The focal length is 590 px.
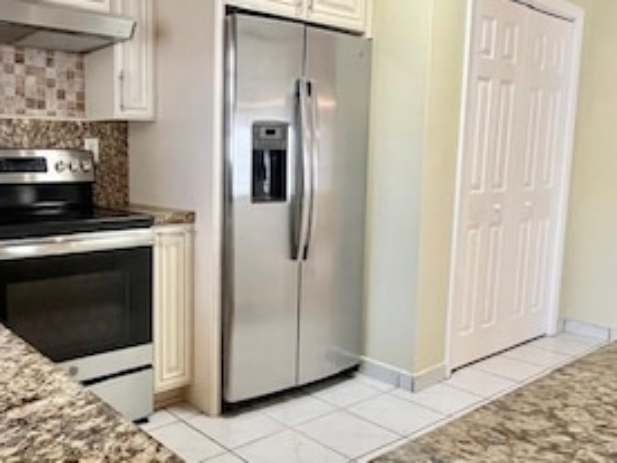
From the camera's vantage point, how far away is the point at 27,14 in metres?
2.03

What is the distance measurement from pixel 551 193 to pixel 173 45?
2.58 metres

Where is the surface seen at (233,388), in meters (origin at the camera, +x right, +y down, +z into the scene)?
(-0.37, 0.71, 2.64)

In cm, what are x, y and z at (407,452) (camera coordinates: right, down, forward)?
(8, 20, 56)

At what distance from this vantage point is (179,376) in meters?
2.67

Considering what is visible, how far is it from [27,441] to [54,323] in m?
1.78

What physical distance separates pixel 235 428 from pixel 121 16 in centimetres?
188

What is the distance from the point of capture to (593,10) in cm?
402

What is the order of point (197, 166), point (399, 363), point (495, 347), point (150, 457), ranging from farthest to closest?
point (495, 347)
point (399, 363)
point (197, 166)
point (150, 457)

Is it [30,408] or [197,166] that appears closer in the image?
[30,408]

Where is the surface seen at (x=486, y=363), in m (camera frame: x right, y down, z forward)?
(0.95, 0.75, 3.57)

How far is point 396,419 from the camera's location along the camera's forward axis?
2.76 metres

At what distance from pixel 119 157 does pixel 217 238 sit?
829 mm

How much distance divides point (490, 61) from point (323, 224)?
1.26 meters

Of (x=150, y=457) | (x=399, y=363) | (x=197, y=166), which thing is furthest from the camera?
(x=399, y=363)

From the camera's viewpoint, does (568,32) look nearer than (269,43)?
No

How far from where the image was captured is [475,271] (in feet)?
11.2

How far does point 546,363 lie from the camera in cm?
366

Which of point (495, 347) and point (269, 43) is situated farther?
point (495, 347)

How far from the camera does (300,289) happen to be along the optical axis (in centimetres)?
284

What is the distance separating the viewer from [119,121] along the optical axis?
9.43 feet

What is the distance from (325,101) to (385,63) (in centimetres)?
42

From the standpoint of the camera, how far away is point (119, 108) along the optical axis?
2.61 m
